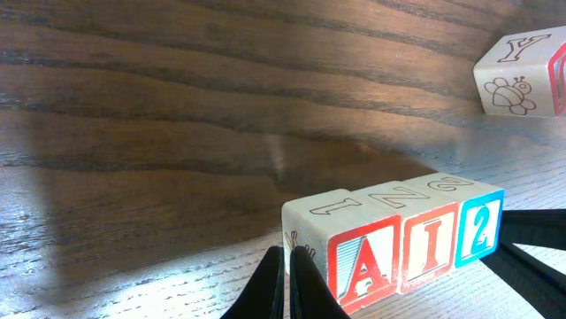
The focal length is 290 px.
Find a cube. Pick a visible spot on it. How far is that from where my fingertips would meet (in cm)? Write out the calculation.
Where the fingertips would meet: at (282, 261), depth ~ 9.5 cm
Cube: at (519, 70), depth ~ 12.5 cm
Forward = object depth - fingertip depth = 12.5 - 9.5 = 3.0 cm
Right of the fingertips ~ 10.4 cm
Down from the fingertips ~ -7.3 cm
Distance = sqrt(forward**2 + right**2 + down**2) = sqrt(3.0**2 + 10.4**2 + (-7.3)**2) = 13.1 cm
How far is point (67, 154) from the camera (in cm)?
7.5
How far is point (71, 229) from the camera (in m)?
0.078
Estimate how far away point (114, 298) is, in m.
0.087
